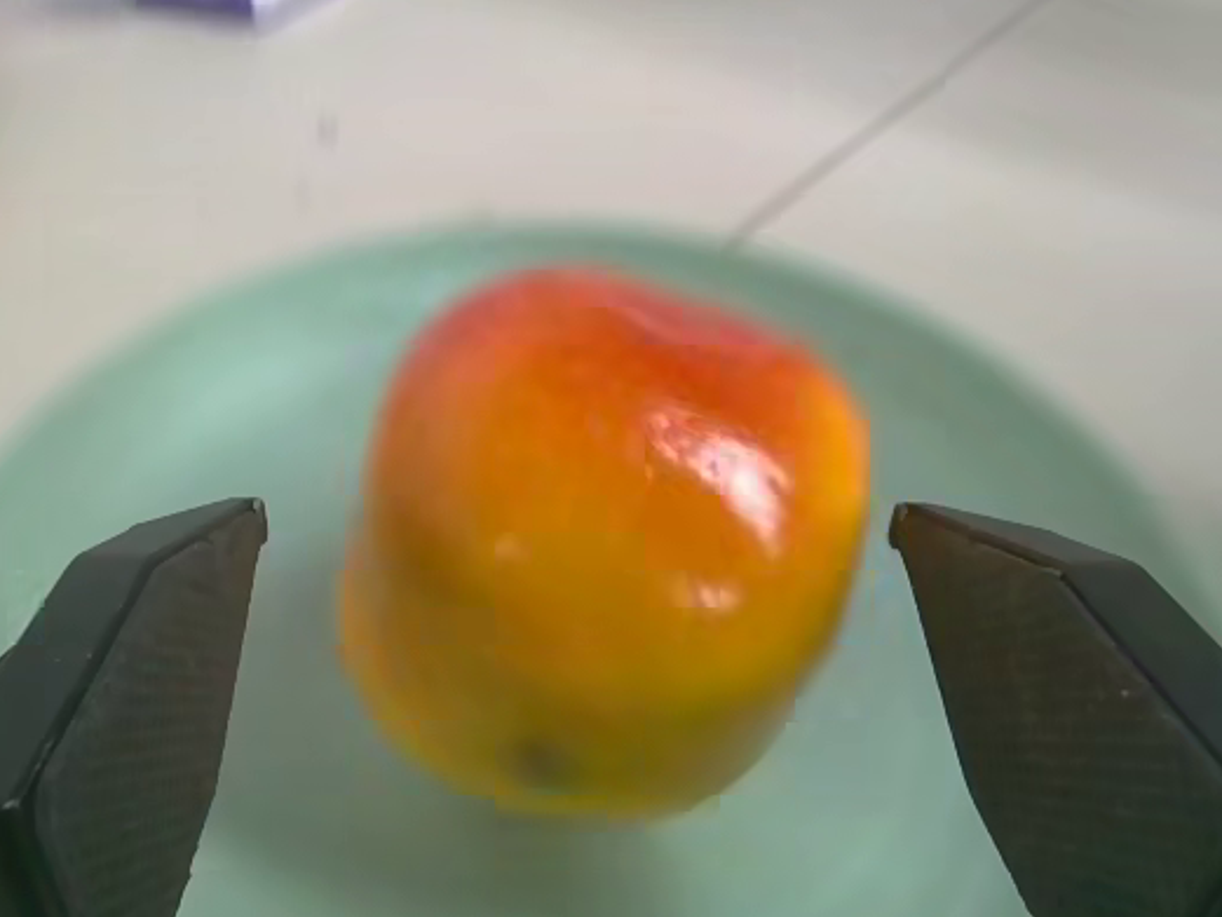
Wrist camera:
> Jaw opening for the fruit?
Roughly 0.053m.
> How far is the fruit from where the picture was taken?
Roughly 0.090m.
